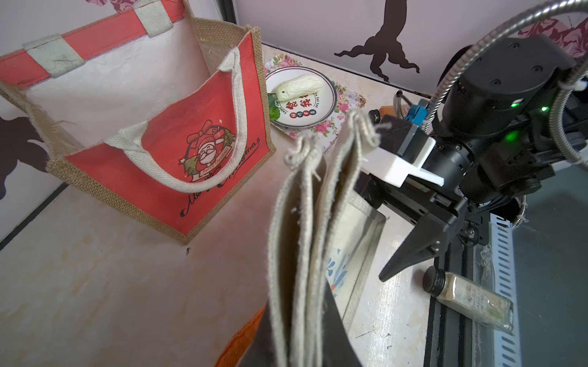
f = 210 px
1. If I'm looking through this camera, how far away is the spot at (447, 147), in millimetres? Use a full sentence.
The distance between the lens and the spot at (447, 147) is 215 millimetres.
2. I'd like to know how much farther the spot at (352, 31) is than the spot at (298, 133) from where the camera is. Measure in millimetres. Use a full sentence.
The offset in depth of the spot at (352, 31) relative to the spot at (298, 133) is 104 millimetres.
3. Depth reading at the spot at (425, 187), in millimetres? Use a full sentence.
The camera is separated from the spot at (425, 187) by 205 millimetres.
